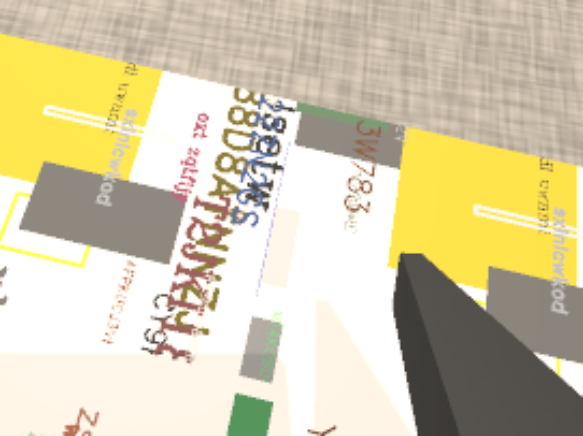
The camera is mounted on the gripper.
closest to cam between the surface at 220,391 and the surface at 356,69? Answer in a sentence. The nearer to the camera, of the surface at 220,391 and the surface at 356,69, is the surface at 220,391.
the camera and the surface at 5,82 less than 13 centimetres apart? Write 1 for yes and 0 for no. 0
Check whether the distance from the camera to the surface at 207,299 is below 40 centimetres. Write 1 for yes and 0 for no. 1
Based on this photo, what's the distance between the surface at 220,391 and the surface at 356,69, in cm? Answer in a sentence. The actual distance between the surface at 220,391 and the surface at 356,69 is close to 10.6 centimetres.
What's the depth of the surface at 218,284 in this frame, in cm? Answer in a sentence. In camera coordinates, the surface at 218,284 has a depth of 21.6 centimetres.
